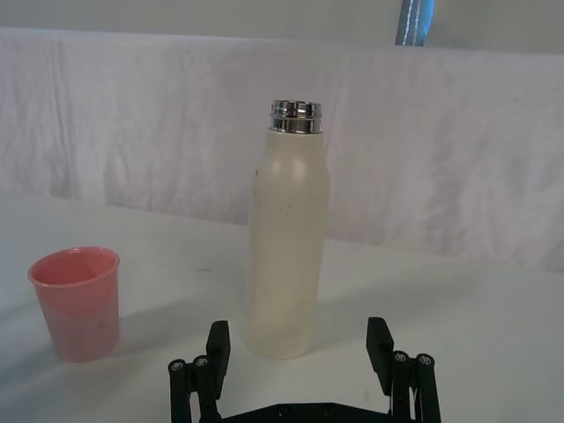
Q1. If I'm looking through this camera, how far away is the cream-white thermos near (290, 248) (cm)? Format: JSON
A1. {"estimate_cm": 27.9}

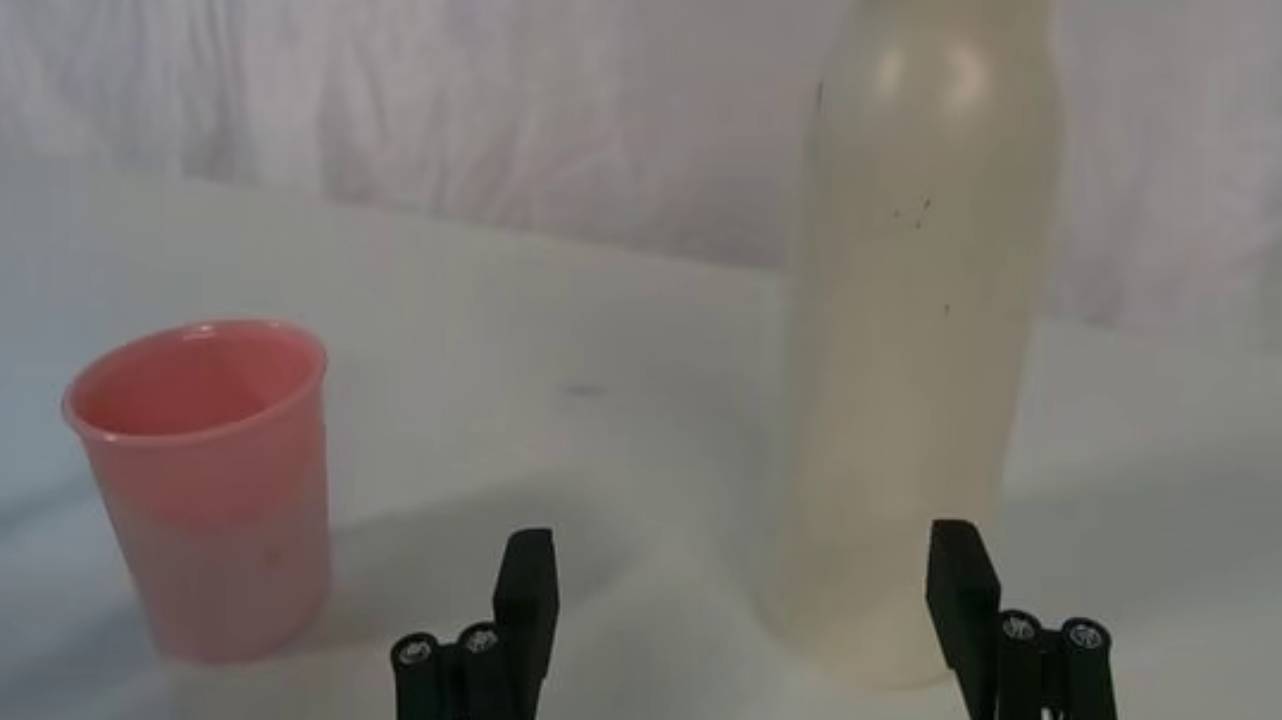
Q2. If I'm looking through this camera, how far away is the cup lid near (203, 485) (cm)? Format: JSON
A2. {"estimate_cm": 24.4}

